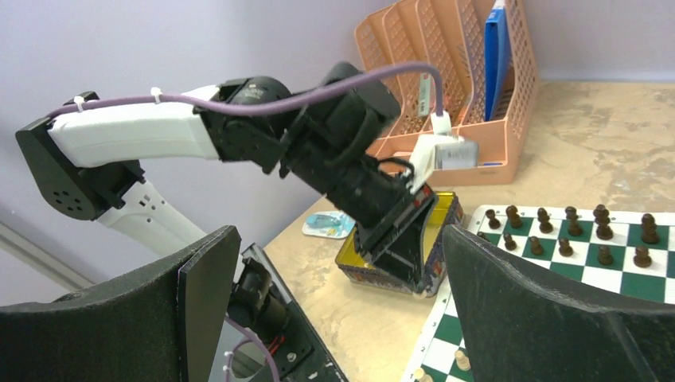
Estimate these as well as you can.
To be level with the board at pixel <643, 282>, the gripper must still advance 0.080 m.
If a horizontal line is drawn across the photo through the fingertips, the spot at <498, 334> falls below it.
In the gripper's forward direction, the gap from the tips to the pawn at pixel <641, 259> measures 0.105 m.
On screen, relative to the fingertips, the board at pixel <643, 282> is lower.
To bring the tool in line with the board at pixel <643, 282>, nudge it right.
